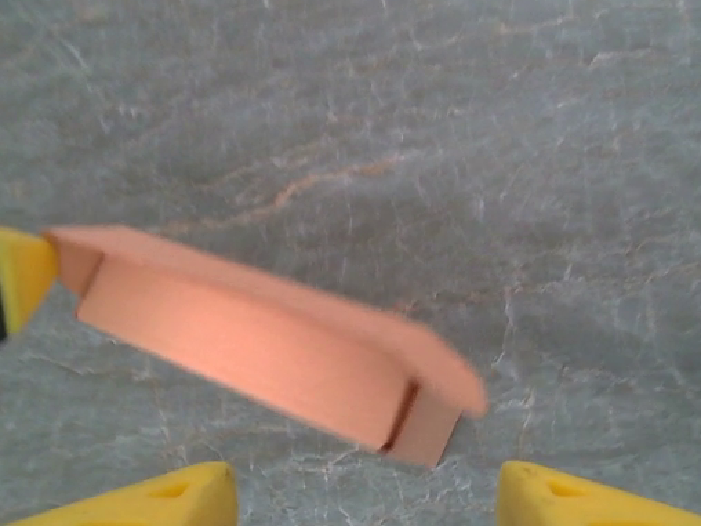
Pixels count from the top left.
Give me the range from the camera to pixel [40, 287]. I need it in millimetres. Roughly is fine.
Approx. 203 millimetres.
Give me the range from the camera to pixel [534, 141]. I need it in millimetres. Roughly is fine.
Approx. 327 millimetres.
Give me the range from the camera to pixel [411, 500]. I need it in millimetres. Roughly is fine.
Approx. 258 millimetres.
